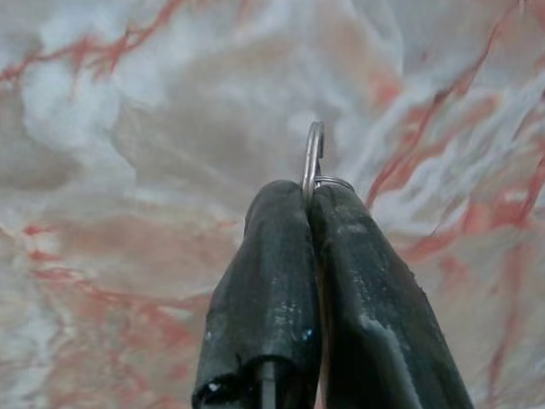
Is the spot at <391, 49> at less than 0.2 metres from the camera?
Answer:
no
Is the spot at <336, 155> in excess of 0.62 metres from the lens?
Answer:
no
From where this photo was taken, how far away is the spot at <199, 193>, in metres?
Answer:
0.280 metres
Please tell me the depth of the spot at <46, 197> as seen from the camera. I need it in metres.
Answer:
0.265 metres
